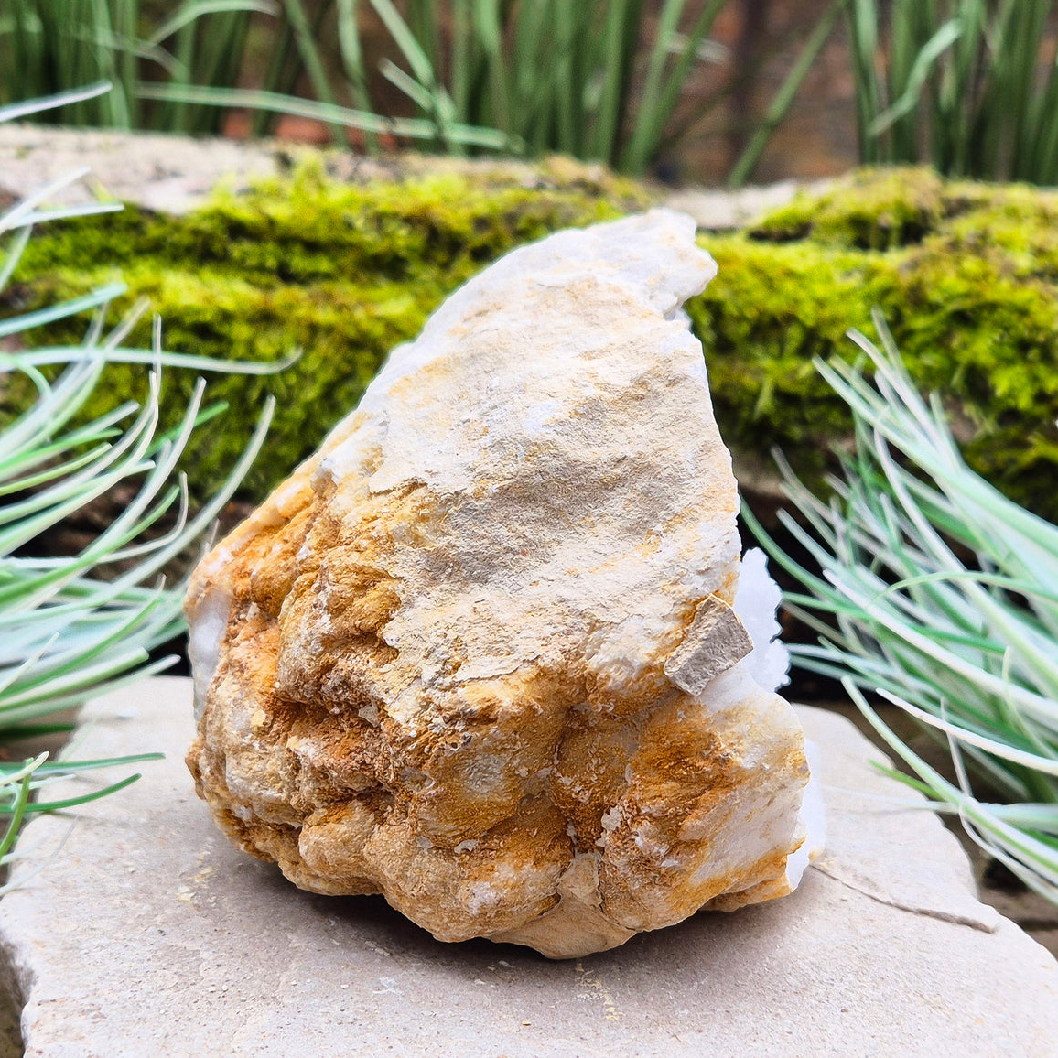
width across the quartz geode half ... 3.8in.
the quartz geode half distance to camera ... 10.3in.
